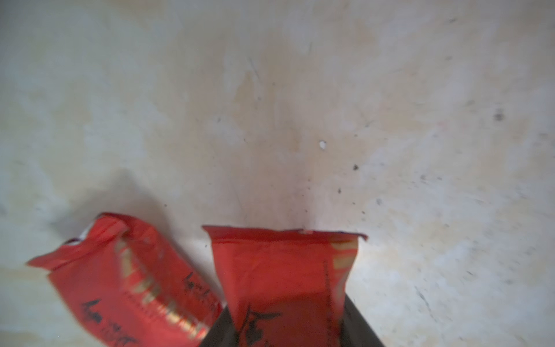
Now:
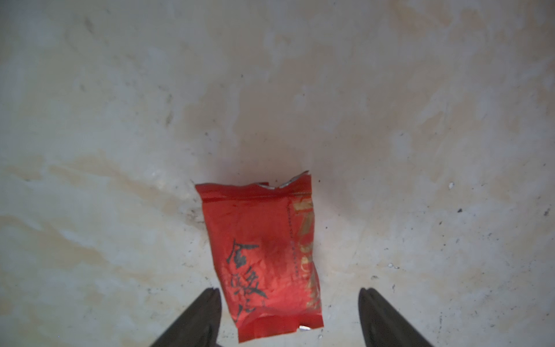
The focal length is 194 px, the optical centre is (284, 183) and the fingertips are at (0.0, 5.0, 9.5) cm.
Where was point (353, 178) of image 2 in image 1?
[198, 187]
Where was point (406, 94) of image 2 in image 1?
[193, 76]
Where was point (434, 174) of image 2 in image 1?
[291, 142]
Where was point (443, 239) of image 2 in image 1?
[357, 206]
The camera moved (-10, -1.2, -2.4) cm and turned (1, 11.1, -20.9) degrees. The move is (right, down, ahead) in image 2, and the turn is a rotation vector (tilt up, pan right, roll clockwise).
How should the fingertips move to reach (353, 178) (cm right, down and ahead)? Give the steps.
Match in image 1: (198, 187)
Lens distortion: small
Without the rotation = (198, 187) rotated by (-1, -11.1, 20.9) degrees = (153, 149)
Parallax in x = 153 − 353 = -200 px
Pixels from centre = 153 − 284 = -131 px
Depth = (focal length × move right − pixels from centre × move ahead) / parallax = (194 × (-10) − (-131) × (-2.4)) / (-200) = (-1940 − 314.4) / (-200) = -2254.4 / (-200) = 11.3 cm
Right of the camera = (x − centre x) × depth / focal length = (353 − 284) × 11.3 / 194 = 4.0 cm
Down from the camera = (y − centre y) × depth / focal length = (178 − 183) × 11.3 / 194 = -0.3 cm
From the fingertips = (right, down, depth) − fingertips = (4.0, -0.3, 11.3) − (0.0, 5.0, 9.5) = (4.0, -5.3, 1.8) cm
If I closed now, would that point be between the fingertips? no
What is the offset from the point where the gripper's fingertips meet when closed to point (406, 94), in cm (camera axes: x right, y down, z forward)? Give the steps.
Match in image 1: (193, 76)
Lens distortion: small
Without the rotation = (193, 76) rotated by (-1, -11.1, 20.9) degrees = (194, 36)
Parallax in x = 194 − 406 = -212 px
Pixels from centre = 194 − 284 = -90 px
Depth = (focal length × move right − pixels from centre × move ahead) / parallax = (194 × (-10) − (-90) × (-2.4)) / (-212) = (-1940 − 216) / (-212) = -2156 / (-212) = 10.2 cm
Right of the camera ≈ 6.4 cm
Down from the camera ≈ -4.4 cm
From the fingertips = (right, down, depth) − fingertips = (6.4, -4.4, 10.2) − (0.0, 5.0, 9.5) = (6.4, -9.4, 0.7) cm
If I closed now, would that point be between the fingertips? no
